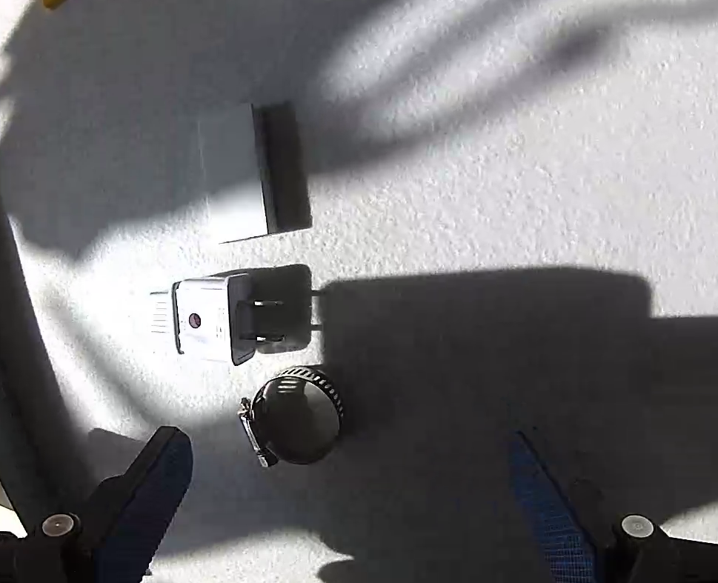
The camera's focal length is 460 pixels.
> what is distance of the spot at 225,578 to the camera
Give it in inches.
7.6 inches
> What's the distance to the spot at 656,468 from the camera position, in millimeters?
145 millimeters
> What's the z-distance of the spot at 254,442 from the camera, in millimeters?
166 millimeters
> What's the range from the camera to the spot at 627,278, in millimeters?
143 millimeters
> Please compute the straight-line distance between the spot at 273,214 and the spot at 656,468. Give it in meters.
0.180 meters
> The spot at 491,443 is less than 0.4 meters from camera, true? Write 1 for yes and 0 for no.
1
